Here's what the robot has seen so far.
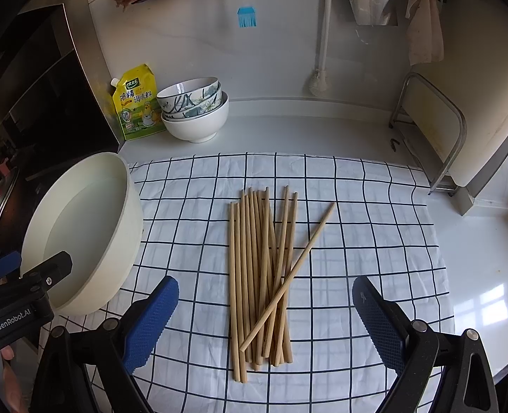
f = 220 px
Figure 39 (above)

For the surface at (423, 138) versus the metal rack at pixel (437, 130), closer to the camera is the metal rack at pixel (437, 130).
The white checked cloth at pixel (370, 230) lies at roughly 28 cm from the camera.
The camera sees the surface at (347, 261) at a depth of 26 cm.
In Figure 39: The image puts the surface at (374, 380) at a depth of 16 cm.
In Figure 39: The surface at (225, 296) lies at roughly 24 cm from the camera.
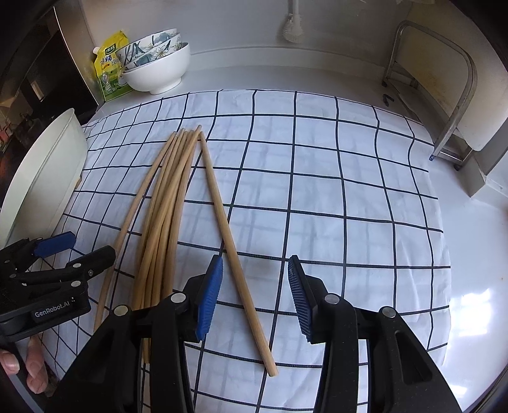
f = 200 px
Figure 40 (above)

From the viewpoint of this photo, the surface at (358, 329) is 6 cm away.
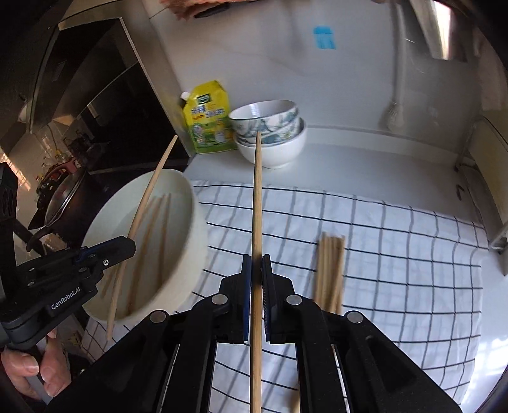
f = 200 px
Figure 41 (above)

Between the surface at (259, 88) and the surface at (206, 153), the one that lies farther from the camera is the surface at (206, 153).
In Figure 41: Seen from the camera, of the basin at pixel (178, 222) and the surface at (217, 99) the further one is the surface at (217, 99).
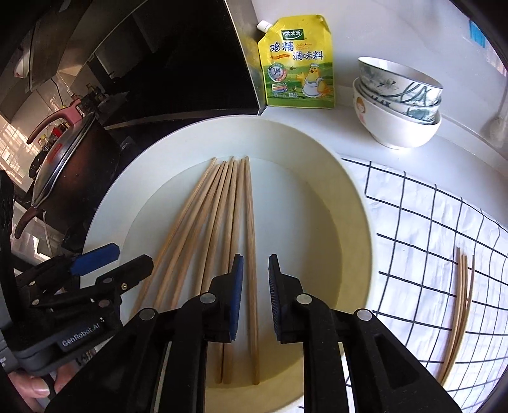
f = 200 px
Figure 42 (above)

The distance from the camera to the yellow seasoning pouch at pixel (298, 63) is 24 cm.
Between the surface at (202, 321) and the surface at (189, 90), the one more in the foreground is the surface at (202, 321).
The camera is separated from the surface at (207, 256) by 18 cm.
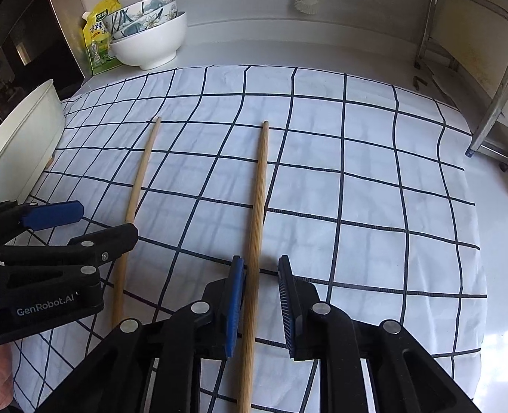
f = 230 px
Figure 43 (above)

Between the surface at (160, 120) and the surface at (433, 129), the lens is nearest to the surface at (433, 129).
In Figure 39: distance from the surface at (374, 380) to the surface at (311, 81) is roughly 52 cm
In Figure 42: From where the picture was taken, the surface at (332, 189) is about 16 cm away.
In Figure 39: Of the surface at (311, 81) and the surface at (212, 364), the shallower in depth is the surface at (212, 364).
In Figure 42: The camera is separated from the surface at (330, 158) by 14 cm.
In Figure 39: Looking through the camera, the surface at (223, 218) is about 31 cm away.
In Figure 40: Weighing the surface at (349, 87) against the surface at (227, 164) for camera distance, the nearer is the surface at (227, 164).
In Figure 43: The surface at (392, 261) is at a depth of 12 cm.
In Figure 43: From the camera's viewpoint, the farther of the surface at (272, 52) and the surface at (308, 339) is the surface at (272, 52).
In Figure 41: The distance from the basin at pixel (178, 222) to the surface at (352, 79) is 41 cm.
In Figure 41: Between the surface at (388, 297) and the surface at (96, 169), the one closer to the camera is the surface at (388, 297).
